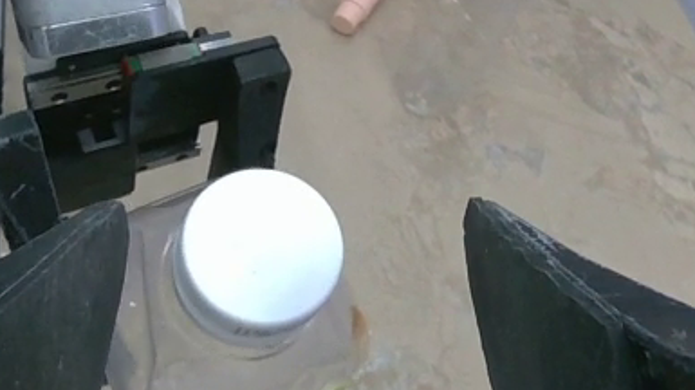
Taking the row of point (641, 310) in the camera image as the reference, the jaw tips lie above it.
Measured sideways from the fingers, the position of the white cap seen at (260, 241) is 0.8 cm left.
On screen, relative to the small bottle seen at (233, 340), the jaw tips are higher.
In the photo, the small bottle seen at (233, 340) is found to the left of the gripper.
